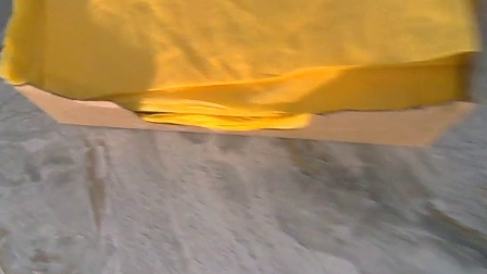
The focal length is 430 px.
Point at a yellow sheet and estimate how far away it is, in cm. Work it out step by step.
Location: (222, 12)
Edge pixels: (13, 13), (473, 13)
Apparent size = 473 - 13 = 460 px
Real size ~ 20.8 cm
Distance from the camera = focal length * real size / apparent size = 430 * 20.8 / 460 = 19.4 cm
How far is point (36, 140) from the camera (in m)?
0.262
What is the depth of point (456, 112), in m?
0.173
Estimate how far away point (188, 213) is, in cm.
23.2
